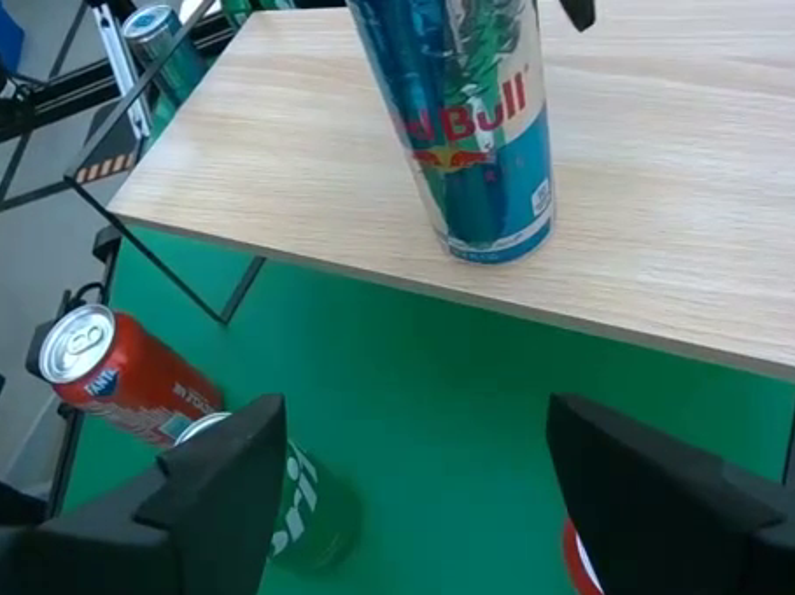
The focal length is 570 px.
Relative to the end effector, the blue-tab can at pixel <452, 49> falls on the right.
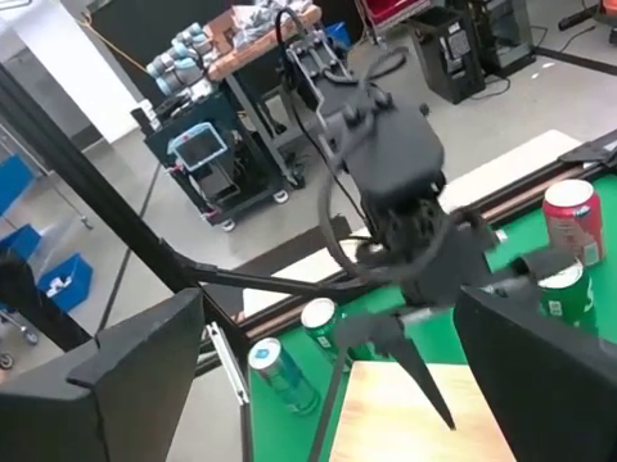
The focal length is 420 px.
Relative to the end effector, the wooden board at pixel <392, 429> falls on the right.
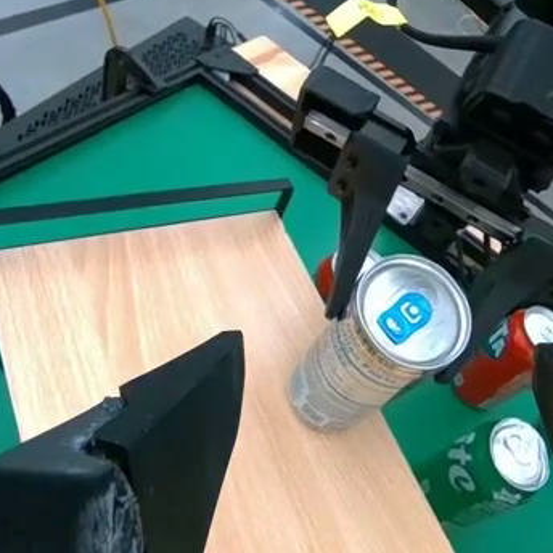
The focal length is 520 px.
Relative to the end effector, the green can at pixel <483, 476> falls on the right.
